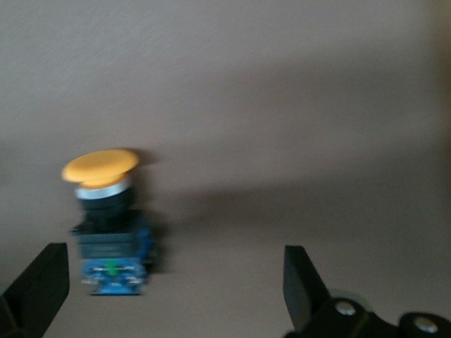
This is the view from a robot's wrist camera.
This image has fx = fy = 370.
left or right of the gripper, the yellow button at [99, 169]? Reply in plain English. Compared with the jaws, the yellow button at [99, 169] is off to the left.
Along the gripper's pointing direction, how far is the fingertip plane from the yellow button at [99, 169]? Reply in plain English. The forward offset of the yellow button at [99, 169] from the gripper's fingertips along the gripper's pointing direction is 34mm.
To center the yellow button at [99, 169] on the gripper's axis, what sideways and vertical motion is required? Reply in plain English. Aligning the claw with the yellow button at [99, 169] in the gripper's own frame takes 43mm left and 30mm up.
